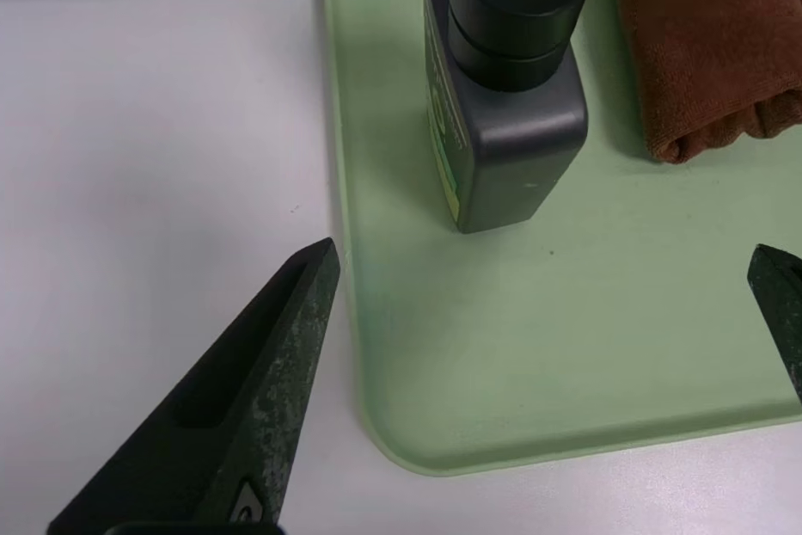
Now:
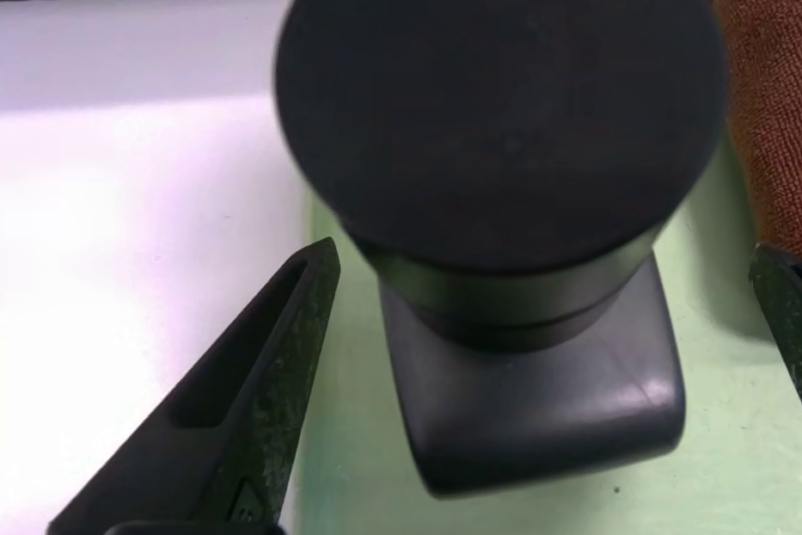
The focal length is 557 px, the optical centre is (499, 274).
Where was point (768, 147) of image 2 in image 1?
[642, 24]
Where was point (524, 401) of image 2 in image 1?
[520, 108]
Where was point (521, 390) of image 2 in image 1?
[518, 103]
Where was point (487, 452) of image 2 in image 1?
[504, 131]
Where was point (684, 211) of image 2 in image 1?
[592, 74]
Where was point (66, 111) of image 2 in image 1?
out of view
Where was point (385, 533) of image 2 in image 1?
[404, 282]
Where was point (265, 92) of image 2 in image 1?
out of view
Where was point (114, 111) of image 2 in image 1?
out of view
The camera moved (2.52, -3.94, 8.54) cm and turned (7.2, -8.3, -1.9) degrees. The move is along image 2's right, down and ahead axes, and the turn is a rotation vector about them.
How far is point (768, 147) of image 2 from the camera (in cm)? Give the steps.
In image 1: (642, 24)
Lens distortion: small
Without the rotation = (642, 24) rotated by (-7.2, 8.3, 1.9) degrees = (730, 100)
Disparity in y = 100 - 147 = -47 px
Pixels from centre = 100 - 274 = -174 px
Depth = (focal length * move down - pixels from centre * move ahead) / disparity = (557 * (-3.94) - (-174) * 8.54) / (-47) = (-2194.58 - (-1485.96)) / (-47) = -708.62 / (-47) = 15.1 cm
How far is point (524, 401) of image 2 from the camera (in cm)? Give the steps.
In image 1: (520, 108)
Lens distortion: small
Without the rotation = (520, 108) rotated by (-7.2, 8.3, 1.9) degrees = (604, 182)
Disparity in y = 182 - 401 = -219 px
Pixels from centre = 182 - 274 = -92 px
Depth = (focal length * move down - pixels from centre * move ahead) / disparity = (557 * (-3.94) - (-92) * 8.54) / (-219) = (-2194.58 - (-785.68)) / (-219) = -1408.9 / (-219) = 6.4 cm
